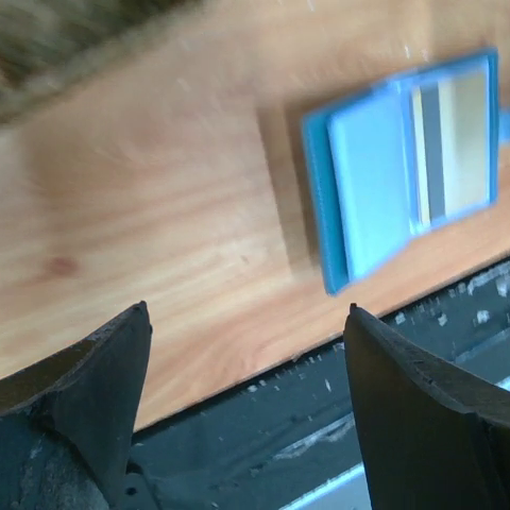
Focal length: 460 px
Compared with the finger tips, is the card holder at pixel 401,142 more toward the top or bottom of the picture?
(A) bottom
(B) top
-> (B)
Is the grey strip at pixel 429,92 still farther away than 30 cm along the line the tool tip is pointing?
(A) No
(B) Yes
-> (A)
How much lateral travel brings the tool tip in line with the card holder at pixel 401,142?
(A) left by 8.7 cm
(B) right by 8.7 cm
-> (B)
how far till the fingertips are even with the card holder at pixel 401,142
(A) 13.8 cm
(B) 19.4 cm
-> (A)
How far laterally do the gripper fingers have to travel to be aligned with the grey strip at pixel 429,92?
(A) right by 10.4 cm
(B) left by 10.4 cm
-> (A)
